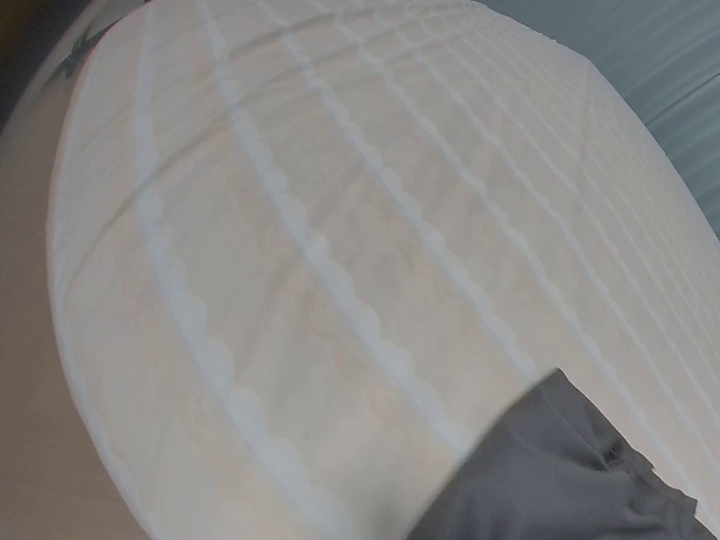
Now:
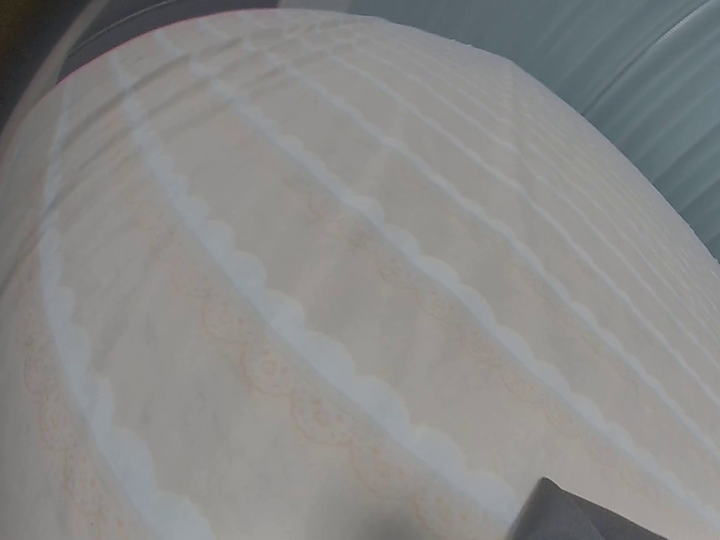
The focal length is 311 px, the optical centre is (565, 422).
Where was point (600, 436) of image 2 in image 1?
[595, 362]
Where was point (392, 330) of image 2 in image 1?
[487, 263]
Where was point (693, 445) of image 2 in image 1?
[664, 401]
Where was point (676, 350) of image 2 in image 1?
[669, 335]
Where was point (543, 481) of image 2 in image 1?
[556, 371]
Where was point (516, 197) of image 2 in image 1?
[572, 196]
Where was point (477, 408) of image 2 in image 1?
[526, 319]
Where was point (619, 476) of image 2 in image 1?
[602, 391]
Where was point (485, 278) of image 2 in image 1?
[542, 248]
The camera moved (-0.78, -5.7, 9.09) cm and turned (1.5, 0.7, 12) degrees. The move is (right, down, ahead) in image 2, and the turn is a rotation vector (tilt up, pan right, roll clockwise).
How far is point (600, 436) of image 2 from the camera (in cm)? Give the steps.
In image 1: (595, 362)
Lens distortion: small
Corrected for the turn = (595, 362) rotated by (-1.5, -0.7, -12) degrees = (579, 366)
Parallax in y = 366 − 436 = -70 px
Pixels from centre = 366 − 422 = -56 px
Depth = (focal length × move down − pixels from centre × move ahead) ÷ parallax = (311 × (-5.7) − (-56) × 9.09) ÷ (-70) = (-1772.7 − (-509.04)) ÷ (-70) = -1263.66 ÷ (-70) = 18.1 cm
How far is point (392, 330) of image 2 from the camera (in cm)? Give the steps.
In image 1: (487, 263)
Lens distortion: too large to triangulate
Estimated depth ≈ 12.0 cm
